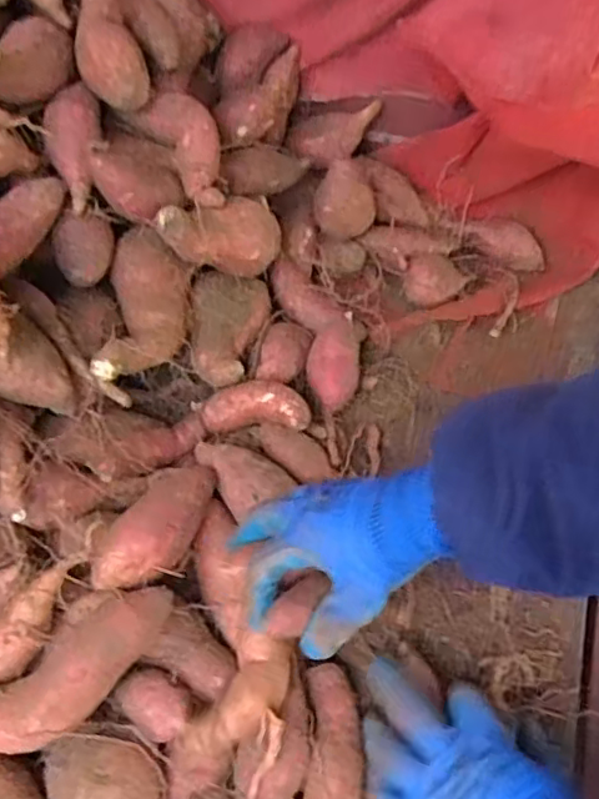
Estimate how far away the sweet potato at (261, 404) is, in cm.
61.2
